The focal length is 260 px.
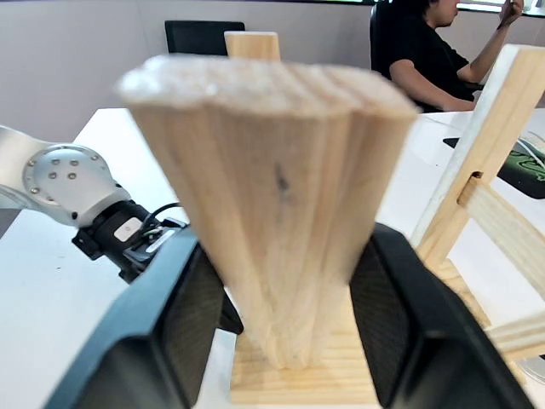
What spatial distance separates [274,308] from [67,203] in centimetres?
21.0

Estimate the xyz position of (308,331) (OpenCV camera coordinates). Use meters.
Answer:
(0.014, 0.049, 0.112)

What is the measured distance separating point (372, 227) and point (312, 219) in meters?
0.02

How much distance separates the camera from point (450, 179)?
190mm

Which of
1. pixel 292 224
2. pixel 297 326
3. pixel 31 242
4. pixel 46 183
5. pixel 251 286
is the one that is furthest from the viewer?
pixel 31 242

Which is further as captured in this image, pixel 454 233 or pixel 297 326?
pixel 454 233

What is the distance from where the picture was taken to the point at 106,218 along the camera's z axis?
22.5cm

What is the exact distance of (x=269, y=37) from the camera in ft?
0.34

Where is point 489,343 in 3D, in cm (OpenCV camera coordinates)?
(4.1, 2.5, 5.0)

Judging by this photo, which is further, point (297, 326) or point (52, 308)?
point (52, 308)

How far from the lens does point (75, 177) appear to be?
217mm

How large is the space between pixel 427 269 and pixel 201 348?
2.42 inches

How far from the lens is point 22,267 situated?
28.9 cm

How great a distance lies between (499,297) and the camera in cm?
25.0

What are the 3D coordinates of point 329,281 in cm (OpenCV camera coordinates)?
(1.7, 2.0, 8.1)

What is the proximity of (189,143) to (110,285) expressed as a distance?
28.1 centimetres

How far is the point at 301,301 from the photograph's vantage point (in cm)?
8.8

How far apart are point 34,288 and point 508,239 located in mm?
416

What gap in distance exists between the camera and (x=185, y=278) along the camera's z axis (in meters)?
0.06

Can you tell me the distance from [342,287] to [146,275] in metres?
0.06

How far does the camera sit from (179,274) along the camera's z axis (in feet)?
0.20

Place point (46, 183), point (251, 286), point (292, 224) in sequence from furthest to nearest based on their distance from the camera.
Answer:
1. point (46, 183)
2. point (251, 286)
3. point (292, 224)
